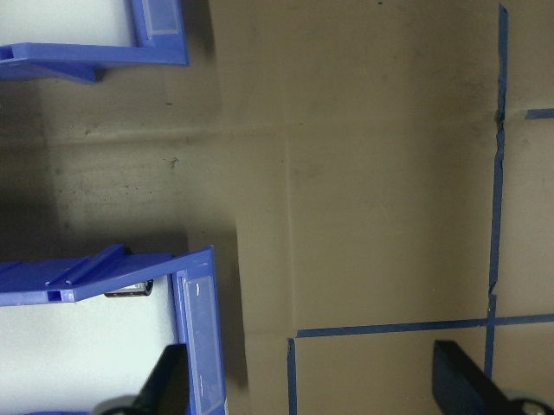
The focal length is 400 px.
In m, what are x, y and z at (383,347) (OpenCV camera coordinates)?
(0.118, 0.162, 0.462)

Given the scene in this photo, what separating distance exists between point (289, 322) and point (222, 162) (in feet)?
0.636

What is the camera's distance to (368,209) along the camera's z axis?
429 mm

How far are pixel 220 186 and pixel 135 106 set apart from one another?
0.116 m

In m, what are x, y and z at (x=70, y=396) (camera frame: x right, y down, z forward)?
(-0.225, 0.204, 0.428)

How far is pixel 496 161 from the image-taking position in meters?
0.422

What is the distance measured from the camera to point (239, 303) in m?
0.446

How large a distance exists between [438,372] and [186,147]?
1.100 feet

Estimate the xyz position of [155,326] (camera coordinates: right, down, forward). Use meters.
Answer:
(-0.130, 0.124, 0.414)

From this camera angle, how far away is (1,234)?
427 mm

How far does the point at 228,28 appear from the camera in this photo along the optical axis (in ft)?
1.285

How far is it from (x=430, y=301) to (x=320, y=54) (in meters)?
0.294

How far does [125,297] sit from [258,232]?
5.94 inches

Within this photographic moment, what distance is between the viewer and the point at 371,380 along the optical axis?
0.470 metres

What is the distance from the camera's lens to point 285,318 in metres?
0.451

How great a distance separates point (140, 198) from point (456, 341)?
0.390m

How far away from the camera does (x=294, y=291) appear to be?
0.445 meters

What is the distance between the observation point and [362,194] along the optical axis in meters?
0.426
